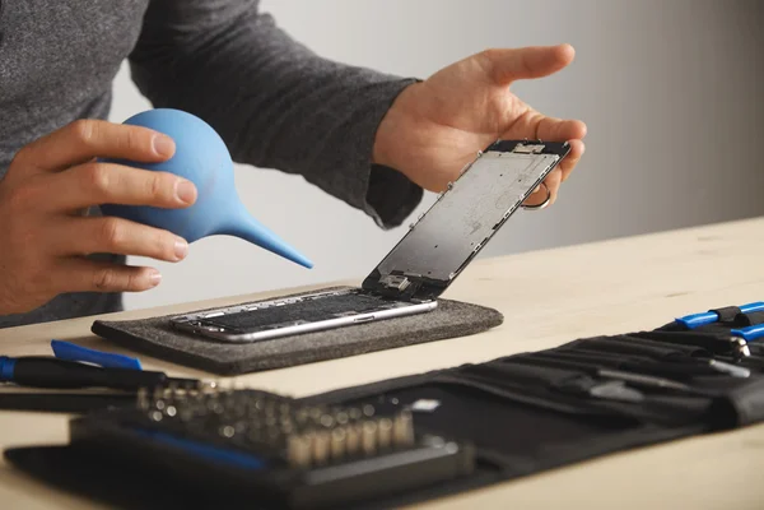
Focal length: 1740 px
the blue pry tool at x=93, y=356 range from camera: 93.7 cm
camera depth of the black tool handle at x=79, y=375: 89.2 cm
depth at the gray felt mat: 96.1 cm
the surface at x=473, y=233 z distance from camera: 107.9 cm
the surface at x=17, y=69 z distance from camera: 131.1 cm
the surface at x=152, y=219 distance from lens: 100.8 cm
